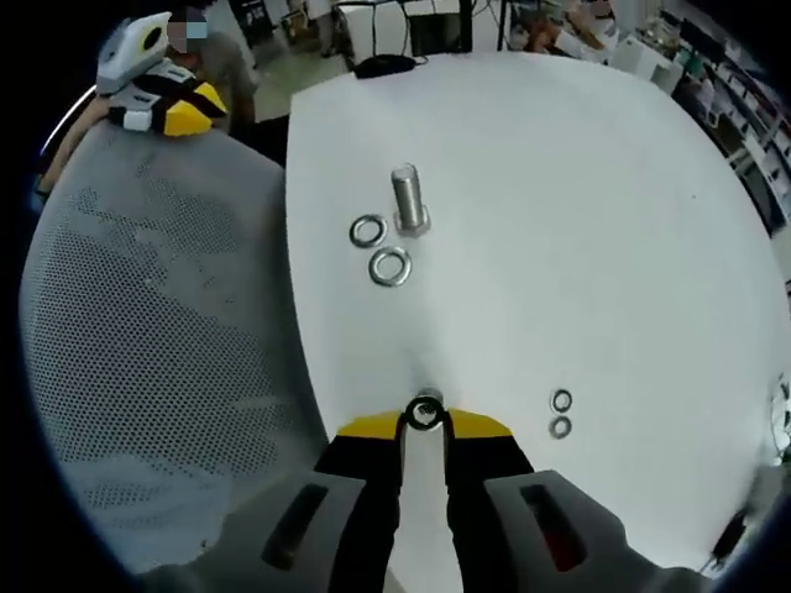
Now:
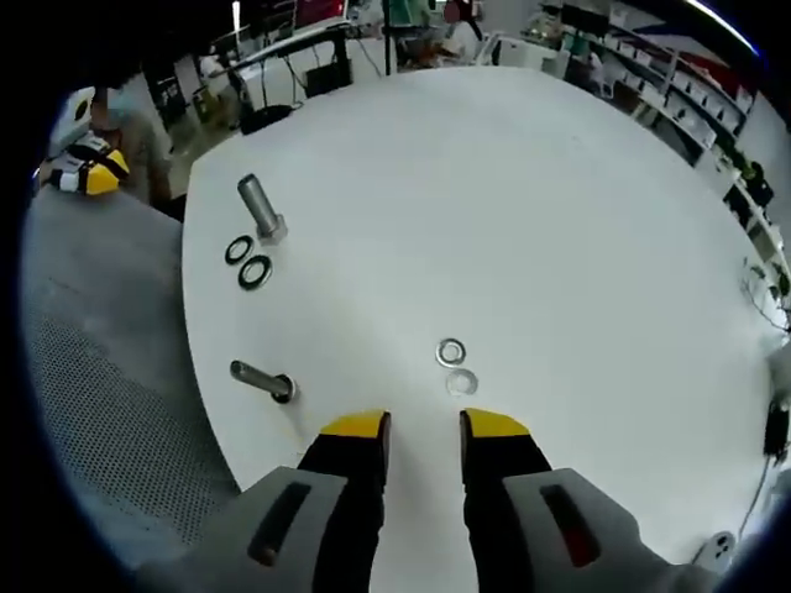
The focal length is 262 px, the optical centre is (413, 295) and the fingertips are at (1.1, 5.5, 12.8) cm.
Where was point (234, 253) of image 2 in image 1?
[361, 233]
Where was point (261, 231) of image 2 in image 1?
[403, 222]
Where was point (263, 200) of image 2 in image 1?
[416, 192]
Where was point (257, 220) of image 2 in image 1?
[401, 210]
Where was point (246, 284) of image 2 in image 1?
[379, 279]
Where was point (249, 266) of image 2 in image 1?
[382, 256]
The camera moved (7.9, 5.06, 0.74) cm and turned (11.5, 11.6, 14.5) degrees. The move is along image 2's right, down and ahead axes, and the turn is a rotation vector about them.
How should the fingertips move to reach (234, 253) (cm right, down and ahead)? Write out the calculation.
Match in image 1: (361, 233)
Lens distortion: too large to triangulate
Depth by eye ~ 21.5 cm
Right of the camera ~ -17.9 cm
Down from the camera ~ -4.2 cm
Offset = (right, down, depth) - fingertips = (-17.9, -4.2, 21.5) - (1.1, 5.5, 12.8) = (-19.0, -9.7, 8.7) cm
Between the fingers? no
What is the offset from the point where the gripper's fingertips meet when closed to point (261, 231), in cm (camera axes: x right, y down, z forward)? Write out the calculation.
Match in image 1: (403, 222)
Lens distortion: too large to triangulate
Depth by eye ~ 20.9 cm
Right of the camera ~ -14.1 cm
Down from the camera ~ -6.0 cm
Offset = (right, down, depth) - fingertips = (-14.1, -6.0, 20.9) - (1.1, 5.5, 12.8) = (-15.2, -11.5, 8.1) cm
Between the fingers? no
